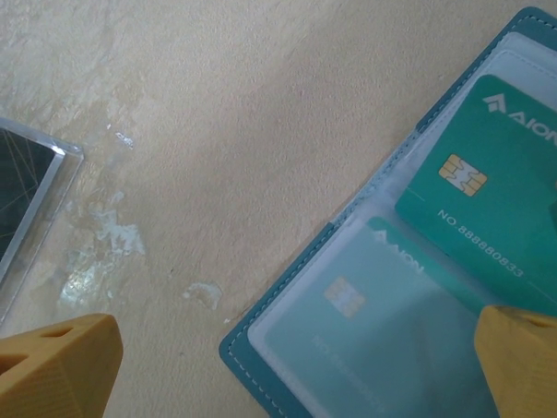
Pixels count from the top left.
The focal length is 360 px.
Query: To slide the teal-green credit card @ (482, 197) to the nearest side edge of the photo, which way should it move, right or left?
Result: right
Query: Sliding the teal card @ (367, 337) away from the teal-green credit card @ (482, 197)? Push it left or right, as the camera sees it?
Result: left
